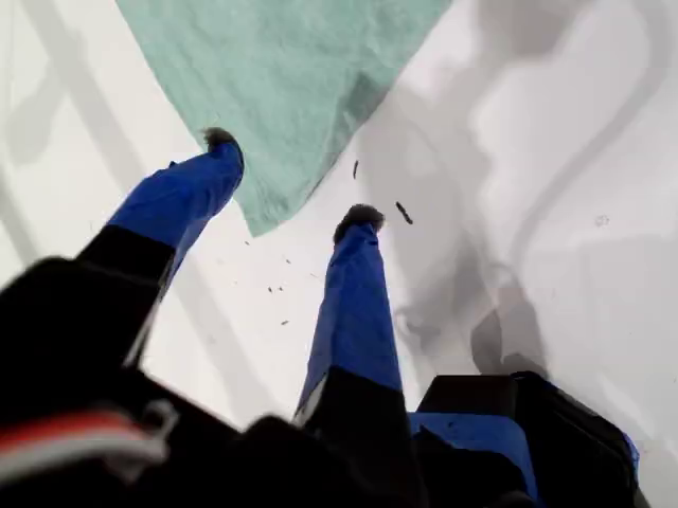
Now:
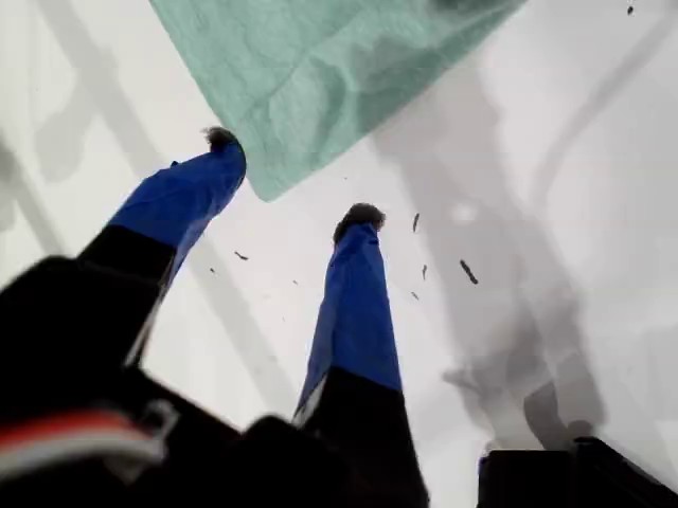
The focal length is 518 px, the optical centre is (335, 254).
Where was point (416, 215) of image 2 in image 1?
[356, 162]
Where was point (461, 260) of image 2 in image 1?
[397, 202]
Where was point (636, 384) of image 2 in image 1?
[566, 308]
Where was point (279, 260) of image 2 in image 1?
[232, 223]
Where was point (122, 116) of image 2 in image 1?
[88, 94]
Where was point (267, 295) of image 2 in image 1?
[221, 260]
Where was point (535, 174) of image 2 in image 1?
[459, 109]
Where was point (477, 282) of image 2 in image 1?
[412, 221]
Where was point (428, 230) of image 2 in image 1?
[368, 175]
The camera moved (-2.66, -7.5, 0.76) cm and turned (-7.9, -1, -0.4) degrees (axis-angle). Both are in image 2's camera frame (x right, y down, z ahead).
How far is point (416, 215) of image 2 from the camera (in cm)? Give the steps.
In image 1: (356, 162)
Lens distortion: small
With the camera's turn undone = (356, 162) rotated by (7.9, 1, 0.4) degrees = (367, 86)
Disparity in y = 86 - 215 = -129 px
Pixels from centre = 86 - 254 = -168 px
Depth = (focal length · move down - pixels from centre · move ahead) / disparity = (518 · (-7.5) - (-168) · 0.76) / (-129) = (-3885 - (-127.68)) / (-129) = -3757.32 / (-129) = 29.1 cm
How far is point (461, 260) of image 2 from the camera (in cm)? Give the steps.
In image 1: (397, 202)
Lens distortion: small
With the camera's turn undone = (397, 202) rotated by (7.9, 1, 0.4) degrees = (408, 129)
Disparity in y = 129 - 260 = -131 px
Pixels from centre = 129 - 254 = -125 px
Depth = (focal length · move down - pixels from centre · move ahead) / disparity = (518 · (-7.5) - (-125) · 0.76) / (-131) = (-3885 - (-95)) / (-131) = -3790 / (-131) = 28.9 cm
